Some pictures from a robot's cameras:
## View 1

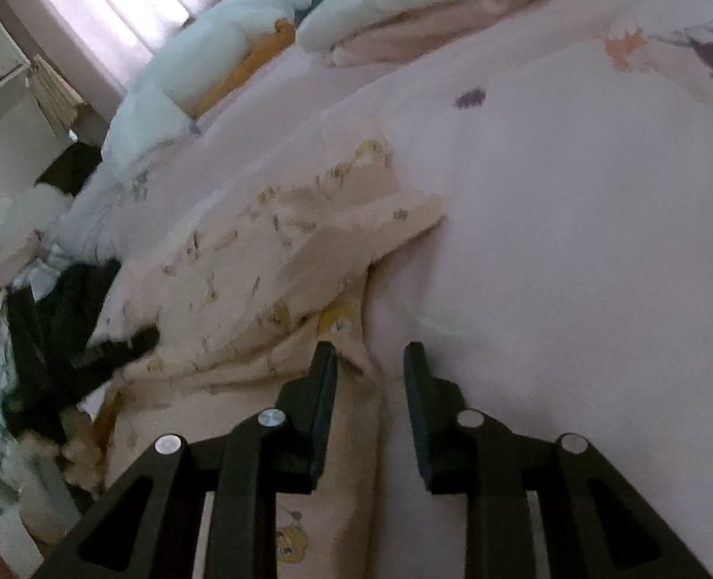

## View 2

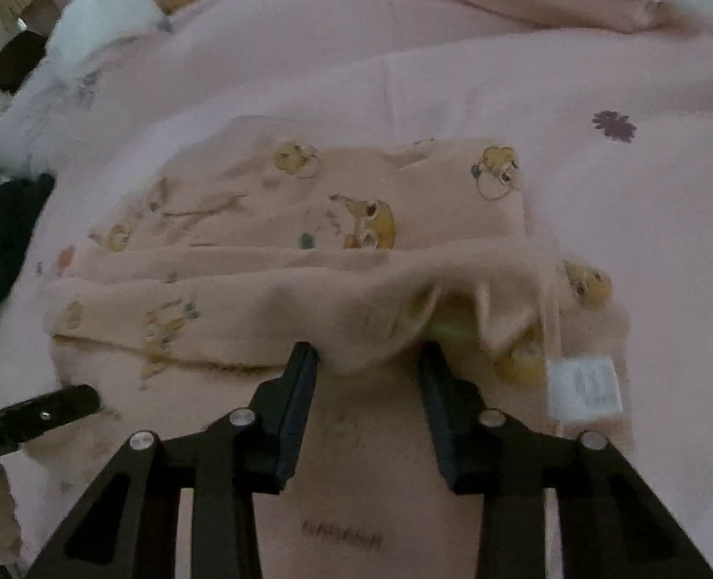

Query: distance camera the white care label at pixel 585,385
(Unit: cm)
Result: About 9.4 centimeters
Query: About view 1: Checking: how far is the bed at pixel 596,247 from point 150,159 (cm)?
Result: About 71.1 centimeters
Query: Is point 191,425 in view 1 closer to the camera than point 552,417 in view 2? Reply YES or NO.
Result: NO
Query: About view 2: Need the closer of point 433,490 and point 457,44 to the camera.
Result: Point 433,490
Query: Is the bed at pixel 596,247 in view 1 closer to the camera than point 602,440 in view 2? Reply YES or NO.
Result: NO
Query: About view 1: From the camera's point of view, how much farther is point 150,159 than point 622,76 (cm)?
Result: About 43.9 centimeters
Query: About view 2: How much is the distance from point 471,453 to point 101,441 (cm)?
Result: About 22.4 centimeters
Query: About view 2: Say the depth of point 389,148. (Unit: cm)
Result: About 16.7 centimeters
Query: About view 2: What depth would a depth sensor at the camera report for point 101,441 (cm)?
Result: About 16.5 centimeters
